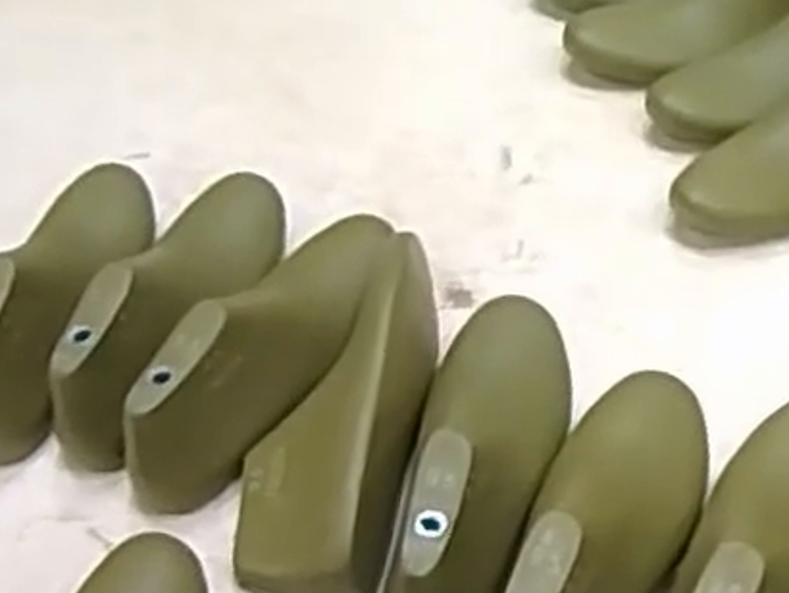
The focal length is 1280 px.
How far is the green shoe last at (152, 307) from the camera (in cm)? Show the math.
Edge pixels: (267, 180), (59, 449)
Real size ≈ 22.5 cm
Size in pixels = √((267 − 59)² + (449 − 180)²) = 340 px
Depth = focal length × real size ÷ size in pixels = 1280 × 22.5 ÷ 340 = 84.7 cm
